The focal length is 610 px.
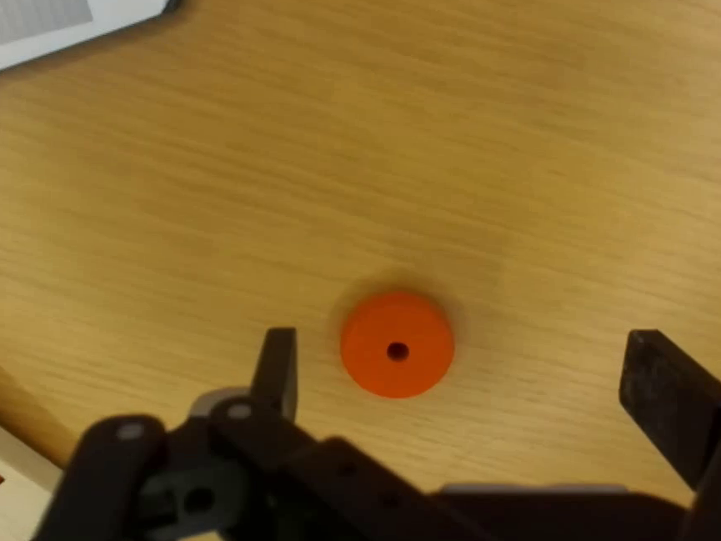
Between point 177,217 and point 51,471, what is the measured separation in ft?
0.352

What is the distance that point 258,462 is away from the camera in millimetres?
99

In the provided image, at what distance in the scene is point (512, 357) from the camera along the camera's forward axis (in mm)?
213

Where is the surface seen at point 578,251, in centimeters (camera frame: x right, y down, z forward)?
(7.0, -0.6, 19.9)

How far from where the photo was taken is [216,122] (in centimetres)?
18.4

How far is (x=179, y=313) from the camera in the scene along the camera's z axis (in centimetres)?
20.7

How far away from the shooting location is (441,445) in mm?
226

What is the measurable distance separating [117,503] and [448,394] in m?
0.146

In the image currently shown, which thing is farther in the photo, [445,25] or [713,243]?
[713,243]

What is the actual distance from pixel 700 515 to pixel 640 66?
0.139 meters

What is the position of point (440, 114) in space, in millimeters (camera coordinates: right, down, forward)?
(24, -47, 183)

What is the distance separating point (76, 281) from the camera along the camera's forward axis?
0.664ft

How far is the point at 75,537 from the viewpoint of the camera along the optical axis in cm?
8.3

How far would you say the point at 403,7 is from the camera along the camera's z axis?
0.173m

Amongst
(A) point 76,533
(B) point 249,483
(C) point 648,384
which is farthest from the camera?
(C) point 648,384

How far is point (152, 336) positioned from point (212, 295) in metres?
0.027

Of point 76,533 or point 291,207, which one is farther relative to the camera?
point 291,207
